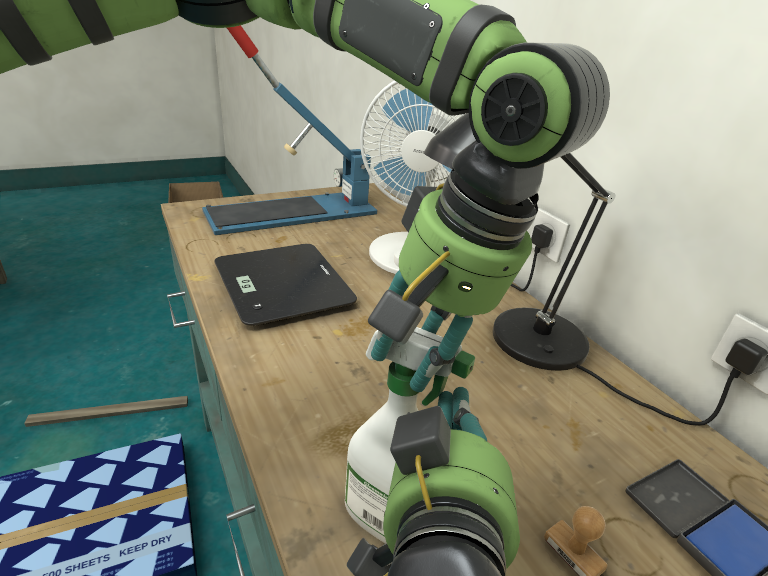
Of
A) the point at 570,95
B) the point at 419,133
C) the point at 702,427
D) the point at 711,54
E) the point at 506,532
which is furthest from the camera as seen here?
the point at 419,133

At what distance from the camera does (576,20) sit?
829 mm

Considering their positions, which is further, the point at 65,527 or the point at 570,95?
the point at 65,527

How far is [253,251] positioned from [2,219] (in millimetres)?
2682

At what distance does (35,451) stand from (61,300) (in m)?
0.910

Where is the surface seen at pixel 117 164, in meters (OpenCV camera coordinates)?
(-1.884, -0.873, 3.418)

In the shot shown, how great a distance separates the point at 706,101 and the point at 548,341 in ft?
1.394

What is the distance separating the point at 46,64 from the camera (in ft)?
9.760

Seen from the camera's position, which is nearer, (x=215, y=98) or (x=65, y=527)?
(x=65, y=527)

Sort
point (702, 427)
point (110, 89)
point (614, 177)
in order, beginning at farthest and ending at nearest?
point (110, 89), point (614, 177), point (702, 427)

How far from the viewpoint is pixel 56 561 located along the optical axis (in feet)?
3.860

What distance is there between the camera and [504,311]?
0.928 meters

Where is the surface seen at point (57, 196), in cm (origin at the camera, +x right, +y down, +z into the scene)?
(-215.2, -60.3, 318.6)

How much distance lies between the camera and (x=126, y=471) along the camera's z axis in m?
1.402

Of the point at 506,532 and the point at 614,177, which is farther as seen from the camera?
the point at 614,177

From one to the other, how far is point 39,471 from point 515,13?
1688 mm

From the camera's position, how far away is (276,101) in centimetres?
237.5

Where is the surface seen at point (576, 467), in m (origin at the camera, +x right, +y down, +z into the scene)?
(0.256, 0.239, 0.643)

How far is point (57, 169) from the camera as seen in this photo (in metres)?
3.264

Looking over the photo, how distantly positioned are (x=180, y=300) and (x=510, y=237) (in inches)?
88.14

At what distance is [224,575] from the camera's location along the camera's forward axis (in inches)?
49.27

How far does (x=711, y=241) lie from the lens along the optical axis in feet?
2.297

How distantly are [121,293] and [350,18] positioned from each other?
2.342 metres
